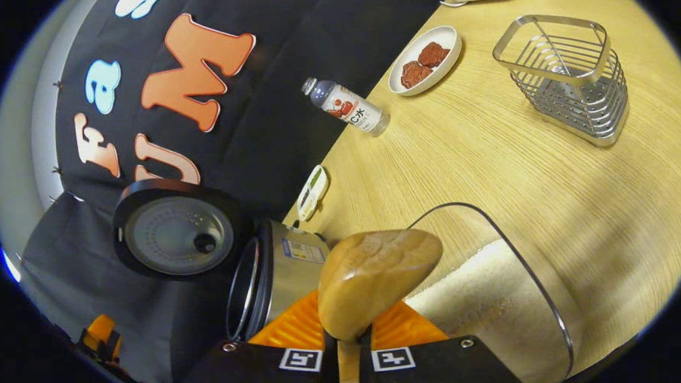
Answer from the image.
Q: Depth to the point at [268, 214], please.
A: ~37.0 in
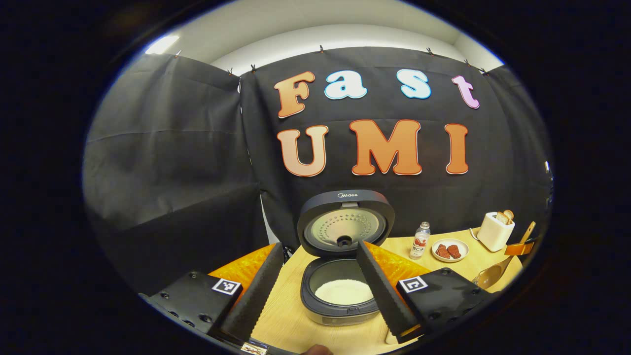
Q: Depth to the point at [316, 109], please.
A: ~32.0 in
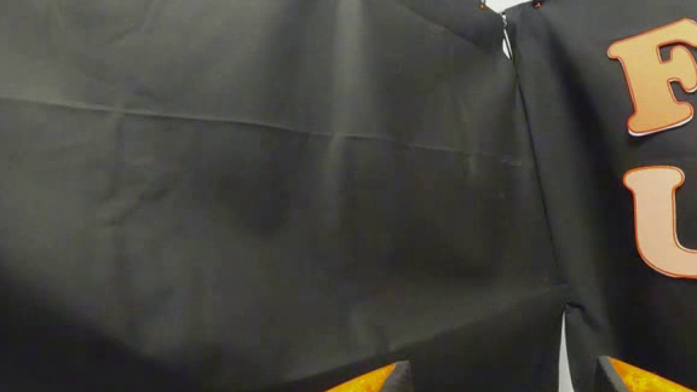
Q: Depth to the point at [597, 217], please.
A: ~34.8 in
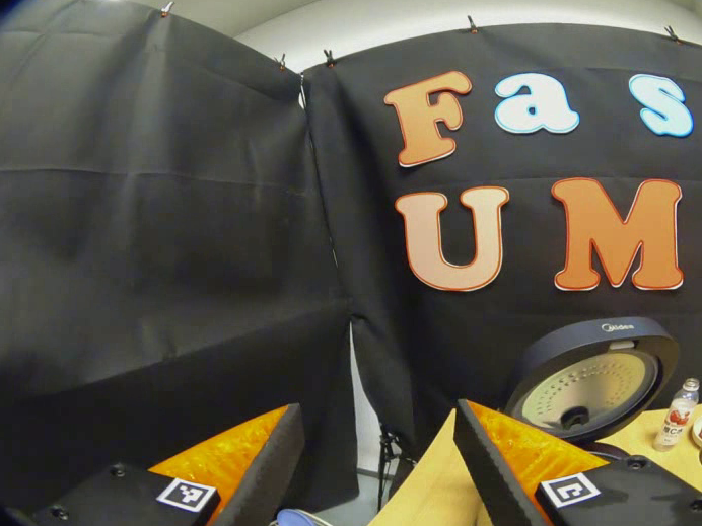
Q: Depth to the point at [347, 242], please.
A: ~42.3 in
